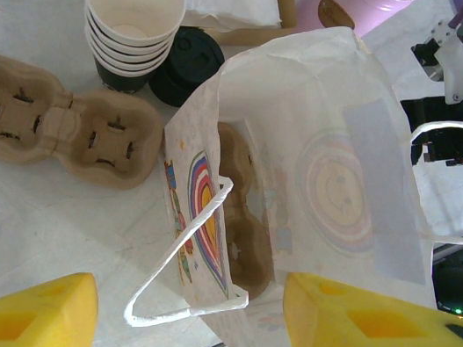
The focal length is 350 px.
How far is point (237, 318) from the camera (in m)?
0.211
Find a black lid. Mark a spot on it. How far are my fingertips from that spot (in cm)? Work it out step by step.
Where the fingertips would meet: at (190, 291), depth: about 9.3 cm
Black lid: at (188, 63), depth: about 41.3 cm
Ahead = object depth - fingertip depth = 41.3 - 9.3 = 32.0 cm
Right of the fingertips: about 0.0 cm
Down from the fingertips: about -15.2 cm
Distance = sqrt(ahead^2 + right^2 + down^2) = sqrt(32.0^2 + 0.0^2 + (-15.2)^2) = 35.4 cm
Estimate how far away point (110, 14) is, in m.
0.367
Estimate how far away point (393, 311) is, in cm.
6.9
